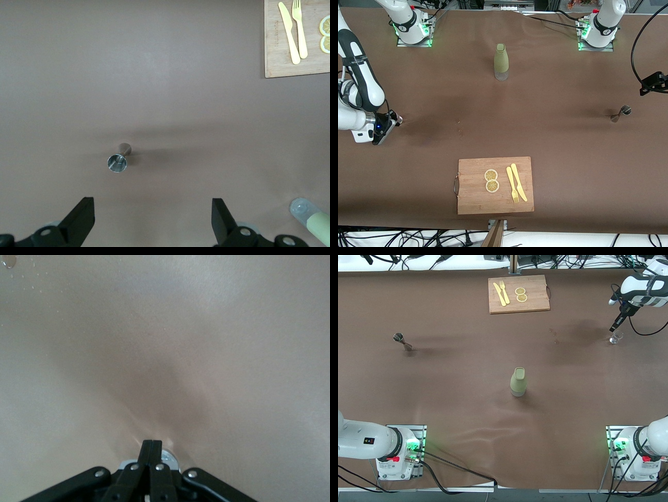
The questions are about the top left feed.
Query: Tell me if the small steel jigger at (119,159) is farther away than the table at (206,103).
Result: no
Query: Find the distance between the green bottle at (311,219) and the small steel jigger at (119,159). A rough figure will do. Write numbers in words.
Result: fifty-nine centimetres
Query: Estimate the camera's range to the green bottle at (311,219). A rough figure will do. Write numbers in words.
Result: fifty-nine centimetres
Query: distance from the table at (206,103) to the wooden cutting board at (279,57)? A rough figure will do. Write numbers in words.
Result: twenty-four centimetres
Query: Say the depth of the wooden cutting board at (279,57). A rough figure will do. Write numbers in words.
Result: fifty-seven centimetres
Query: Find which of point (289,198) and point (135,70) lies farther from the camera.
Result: point (289,198)
